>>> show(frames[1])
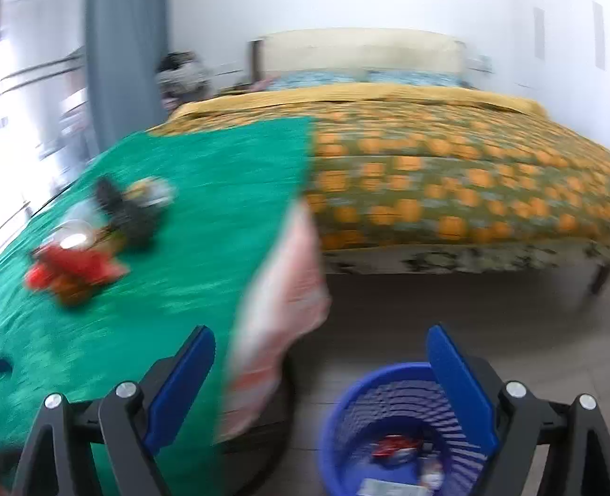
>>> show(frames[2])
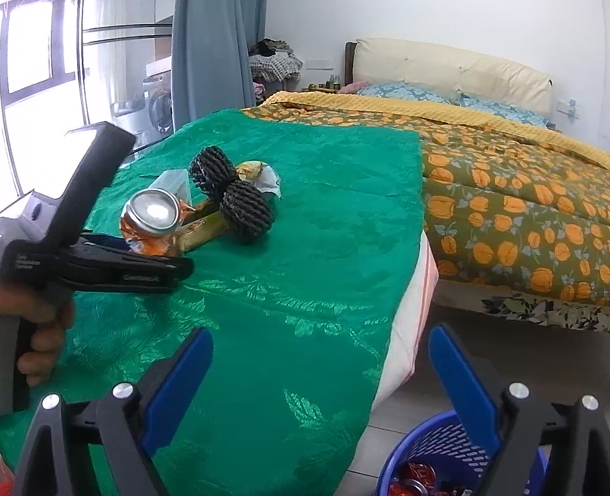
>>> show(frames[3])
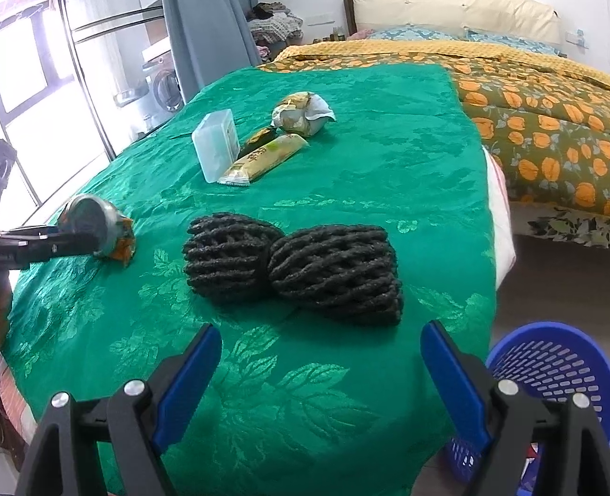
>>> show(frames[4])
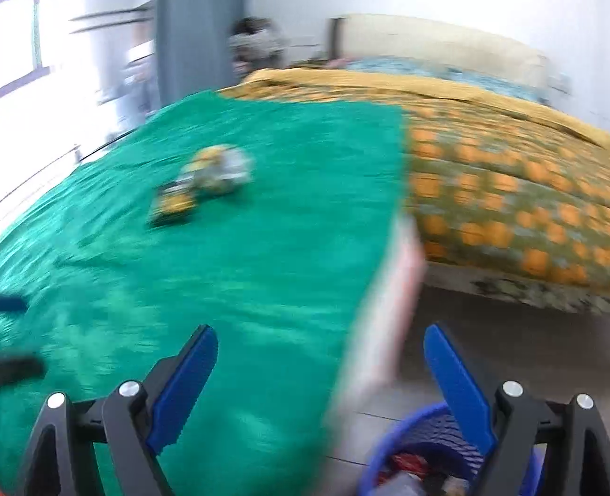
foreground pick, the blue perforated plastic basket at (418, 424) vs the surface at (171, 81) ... the blue perforated plastic basket at (418, 424)
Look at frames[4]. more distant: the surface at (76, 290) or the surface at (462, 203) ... the surface at (462, 203)
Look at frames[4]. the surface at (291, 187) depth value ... 33.6 cm
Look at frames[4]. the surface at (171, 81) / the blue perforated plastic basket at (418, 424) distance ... 205.5 cm
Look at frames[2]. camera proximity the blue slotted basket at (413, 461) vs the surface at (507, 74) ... the blue slotted basket at (413, 461)
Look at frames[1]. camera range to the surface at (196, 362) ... 9.9 cm
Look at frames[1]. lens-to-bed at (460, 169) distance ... 50.9 cm
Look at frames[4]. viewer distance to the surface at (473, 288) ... 57.2 cm
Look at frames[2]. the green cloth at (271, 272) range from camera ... 25.1 cm
